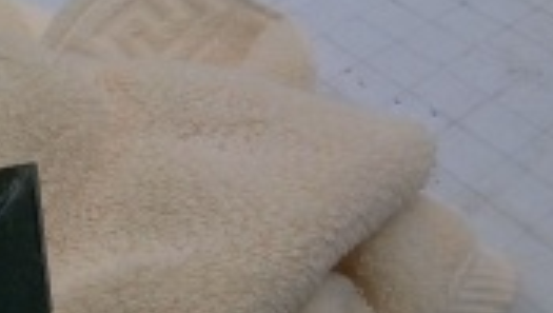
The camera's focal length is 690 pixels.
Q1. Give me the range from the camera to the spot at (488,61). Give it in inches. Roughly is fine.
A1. around 11 in

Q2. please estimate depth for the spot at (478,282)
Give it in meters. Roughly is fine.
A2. around 0.19 m

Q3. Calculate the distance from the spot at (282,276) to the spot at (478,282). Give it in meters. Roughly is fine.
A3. around 0.07 m

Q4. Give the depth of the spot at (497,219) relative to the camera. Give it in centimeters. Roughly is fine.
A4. around 22 cm

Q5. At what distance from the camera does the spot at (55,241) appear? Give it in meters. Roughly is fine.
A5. around 0.14 m

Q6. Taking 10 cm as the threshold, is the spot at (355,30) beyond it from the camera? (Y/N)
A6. Y

